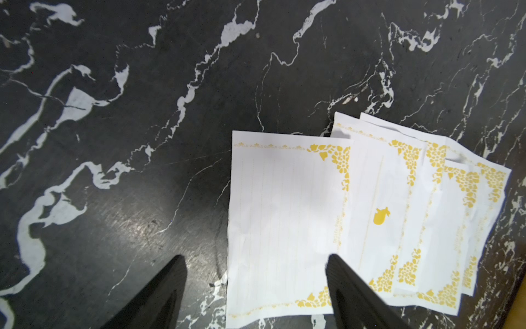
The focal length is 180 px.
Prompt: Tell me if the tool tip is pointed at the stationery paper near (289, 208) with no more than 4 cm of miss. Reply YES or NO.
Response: YES

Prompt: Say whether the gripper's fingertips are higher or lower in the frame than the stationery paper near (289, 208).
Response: lower

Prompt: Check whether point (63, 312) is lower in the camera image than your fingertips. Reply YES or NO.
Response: YES

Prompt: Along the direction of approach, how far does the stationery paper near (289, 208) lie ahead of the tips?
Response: 5 cm

